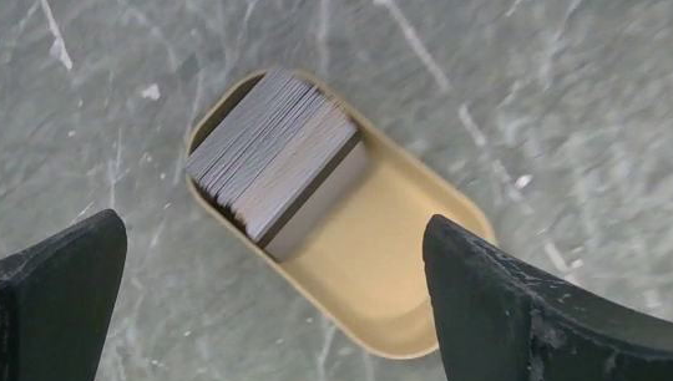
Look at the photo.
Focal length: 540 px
How far does the camera sit from the spot at pixel (244, 319)? Use mm.
343
how far apart the spot at pixel (251, 151) and the spot at pixel (244, 319)
Use mm.
112
Give me the depth of the spot at pixel (251, 151). Use mm.
304
Can you tell how far the spot at pixel (514, 14) is from the camera? Use mm.
382
